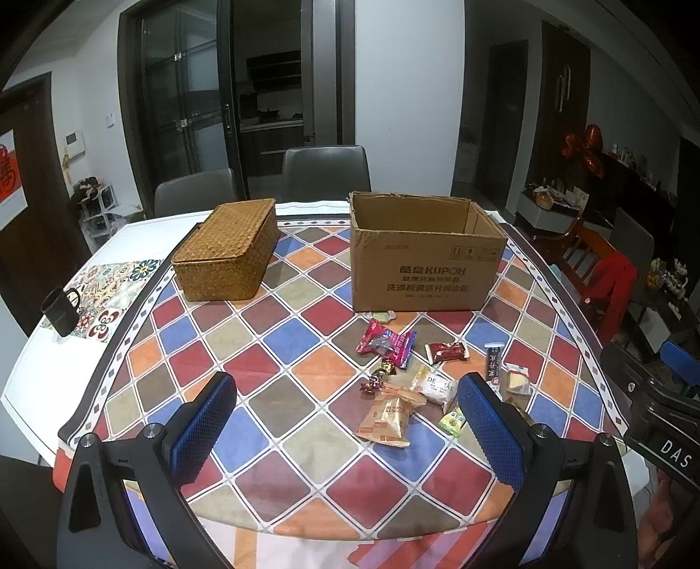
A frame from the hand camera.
dist the orange biscuit packet near (387, 420) to the patterned mat near (117, 285) in centimeters? Just the number. 70.3
Can you tell how much farther the camera is from the patterned mat near (117, 285) than from the dark red packet near (446, 351) in centimeters? Just the number. 15.2
Between the small pale candy near (383, 315) and the pink packet near (385, 344), what's the distance in centimeters? Just the number. 7.0
